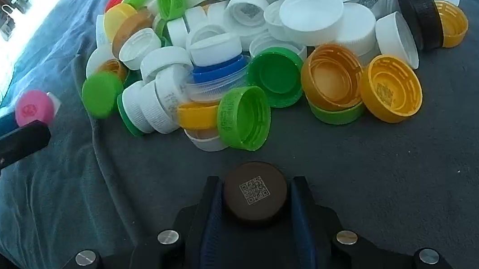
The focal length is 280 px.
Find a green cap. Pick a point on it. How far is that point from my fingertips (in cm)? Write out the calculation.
Where the fingertips would meet: pixel (253, 189), depth ≈ 12.9 cm
Green cap: pixel (274, 71), depth ≈ 13.0 cm
Forward = object depth − fingertip depth = 13.0 − 12.9 = 0.1 cm
Right of the fingertips ≈ 1.0 cm
Down from the fingertips ≈ -5.6 cm
Straight-line distance = √(forward² + right² + down²) = √(0.1² + 1.0² + (-5.6)²) = 5.7 cm
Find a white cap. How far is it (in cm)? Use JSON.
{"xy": [393, 36], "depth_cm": 11.0}
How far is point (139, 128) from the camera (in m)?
0.151
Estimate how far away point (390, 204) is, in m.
0.096
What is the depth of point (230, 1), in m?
0.162
